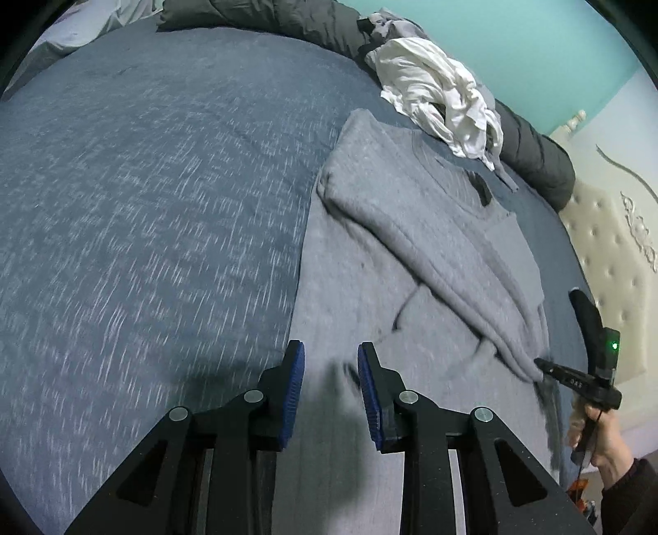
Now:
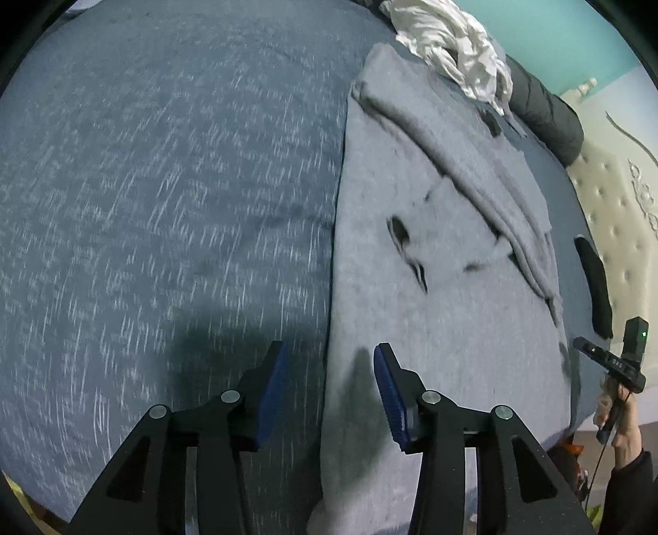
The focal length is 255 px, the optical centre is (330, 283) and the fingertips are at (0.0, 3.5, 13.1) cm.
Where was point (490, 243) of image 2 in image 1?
[469, 350]
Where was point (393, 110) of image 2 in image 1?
[361, 214]
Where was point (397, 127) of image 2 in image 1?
[366, 232]
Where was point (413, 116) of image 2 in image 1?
[386, 216]
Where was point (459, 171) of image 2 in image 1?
[438, 278]
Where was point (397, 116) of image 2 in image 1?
[366, 220]
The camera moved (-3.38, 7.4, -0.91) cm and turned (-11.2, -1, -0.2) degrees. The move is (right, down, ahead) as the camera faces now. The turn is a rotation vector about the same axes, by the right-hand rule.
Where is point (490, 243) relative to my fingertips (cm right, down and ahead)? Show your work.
Same point in image 1: (469, 350)
Lens distortion: too large to triangulate
Depth by eye ≈ 25.4 cm
Right of the camera ≈ 18.7 cm
Down from the camera ≈ -4.7 cm
From the fingertips = (right, down, depth) - fingertips = (18.7, -4.7, 25.4) - (0.0, 3.5, 13.1) = (18.7, -8.2, 12.3) cm
Between the fingers? no
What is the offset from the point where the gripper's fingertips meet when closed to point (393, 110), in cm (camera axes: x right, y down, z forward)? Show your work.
Same point in image 1: (361, 214)
Lens distortion: too large to triangulate
Depth by eye ≈ 21.6 cm
Right of the camera ≈ 6.6 cm
Down from the camera ≈ -18.1 cm
From the fingertips = (right, down, depth) - fingertips = (6.6, -18.1, 21.6) - (0.0, 3.5, 13.1) = (6.6, -21.6, 8.5) cm
Between the fingers? no
